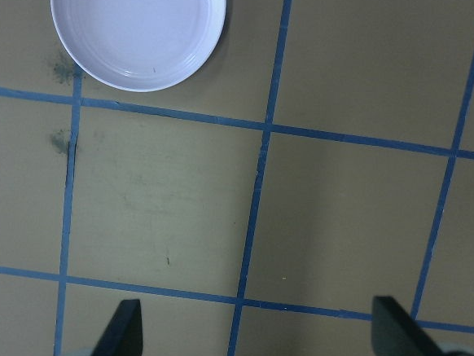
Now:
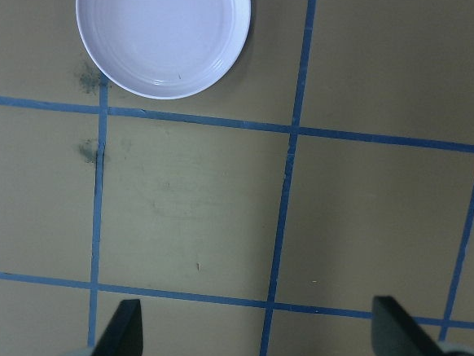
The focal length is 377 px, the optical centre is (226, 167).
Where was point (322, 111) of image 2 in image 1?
[295, 109]
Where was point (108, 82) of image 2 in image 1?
[82, 73]
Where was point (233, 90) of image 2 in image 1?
[207, 86]
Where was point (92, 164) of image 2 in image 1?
[64, 154]
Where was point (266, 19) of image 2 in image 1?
[242, 16]
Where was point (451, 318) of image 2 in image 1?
[417, 317]
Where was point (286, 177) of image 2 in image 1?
[258, 173]
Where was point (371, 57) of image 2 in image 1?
[344, 58]
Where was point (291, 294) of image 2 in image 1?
[260, 291]
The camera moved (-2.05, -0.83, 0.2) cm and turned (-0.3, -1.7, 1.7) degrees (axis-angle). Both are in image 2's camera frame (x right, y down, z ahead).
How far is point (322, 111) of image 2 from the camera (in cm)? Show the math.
In image 1: (295, 109)
Lens distortion: small
Corrected for the turn = (295, 109) rotated by (0.3, 1.7, -1.7) degrees = (305, 104)
Disparity in x = 305 − 322 = -17 px
Pixels from centre = 305 − 226 = 79 px
Depth = (focal length × move right − pixels from centre × move ahead) ÷ disparity = (377 × (-2.05) − 79 × 0.2) ÷ (-17) = (-772.85 − 15.8) ÷ (-17) = -788.65 ÷ (-17) = 46.4 cm
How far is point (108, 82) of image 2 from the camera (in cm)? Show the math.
In image 1: (82, 73)
Lens distortion: small
Corrected for the turn = (82, 73) rotated by (0.3, 1.7, -1.7) degrees = (92, 76)
Disparity in x = 92 − 108 = -16 px
Pixels from centre = 92 − 226 = -134 px
Depth = (focal length × move right − pixels from centre × move ahead) ÷ disparity = (377 × (-2.05) − (-134) × 0.2) ÷ (-16) = (-772.85 − (-26.8)) ÷ (-16) = -746.05 ÷ (-16) = 46.6 cm
